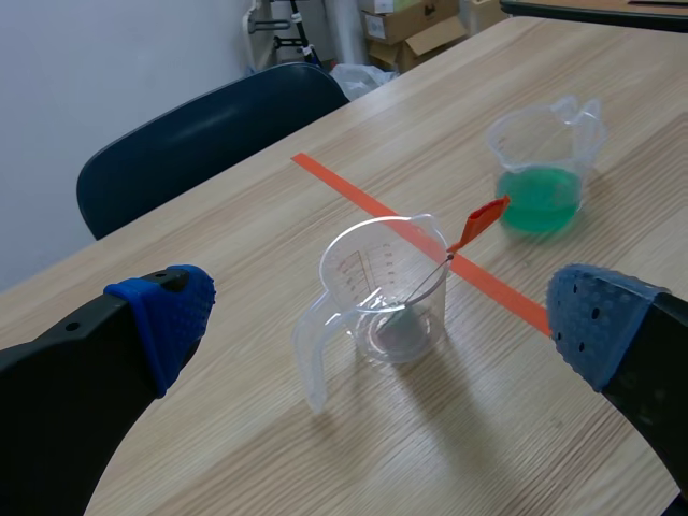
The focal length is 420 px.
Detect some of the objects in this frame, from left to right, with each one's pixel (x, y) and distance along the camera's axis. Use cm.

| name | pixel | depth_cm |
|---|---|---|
| dark blue chair | [174, 153] | 61.2 |
| white plastic bag | [356, 81] | 218.3 |
| clear plastic measuring cup | [382, 280] | 36.4 |
| cardboard box | [389, 29] | 207.8 |
| cardboard box | [428, 43] | 212.5 |
| orange tape strip | [526, 309] | 34.1 |
| green liquid | [542, 199] | 36.5 |
| clear plastic measuring cup | [546, 154] | 41.3 |

